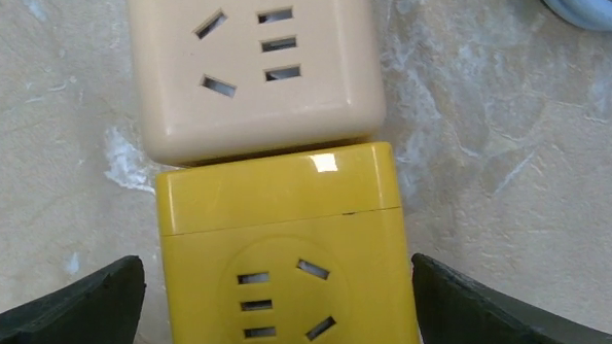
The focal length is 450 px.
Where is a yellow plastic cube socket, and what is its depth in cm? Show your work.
Position in the image: (285, 250)
Edge pixels: (168, 297), (408, 267)
Size in the image = sqrt((408 - 168)^2 + (297 - 267)^2) = 242 px
Actual size ≈ 5.6 cm
Depth = focal length * actual size / size in the image = 450 * 5.6 / 242 = 10.4 cm
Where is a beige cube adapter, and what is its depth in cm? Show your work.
Position in the image: (254, 42)
Edge pixels: (133, 54), (373, 25)
Size in the image = sqrt((373 - 133)^2 + (54 - 25)^2) = 242 px
Actual size ≈ 5.4 cm
Depth = focal length * actual size / size in the image = 450 * 5.4 / 242 = 10.0 cm
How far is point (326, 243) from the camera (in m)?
0.100
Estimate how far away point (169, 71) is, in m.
0.098
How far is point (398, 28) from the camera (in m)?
0.150
